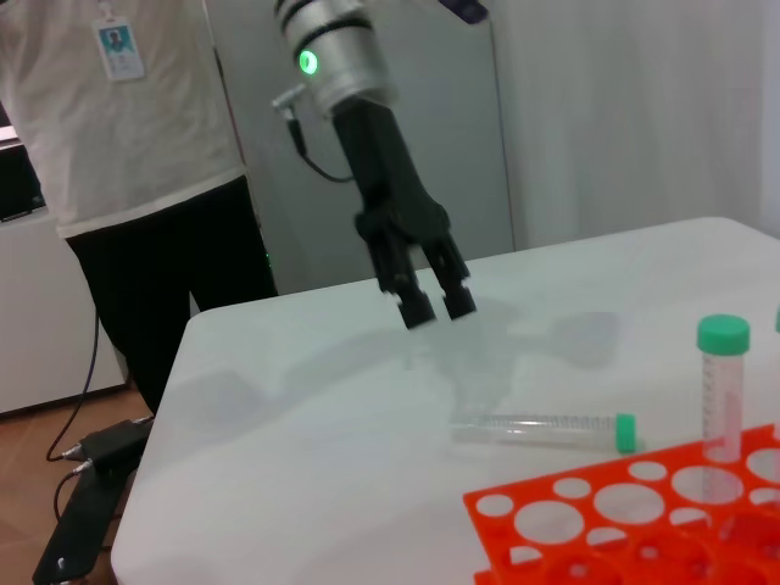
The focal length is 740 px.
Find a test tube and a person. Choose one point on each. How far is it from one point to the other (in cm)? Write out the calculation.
Test tube: at (544, 429), depth ≈ 50.0 cm
Person: at (134, 134), depth ≈ 121.0 cm
Difference in the image plane ≈ 63.4 cm
Depth difference = 121.0 - 50.0 = 71.0 cm
Total distance = √(difference in the image plane² + depth difference²) = √(63.4² + 71.0²) = 95.2 cm
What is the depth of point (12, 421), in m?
2.127
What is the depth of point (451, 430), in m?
0.510
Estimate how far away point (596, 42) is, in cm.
120.7
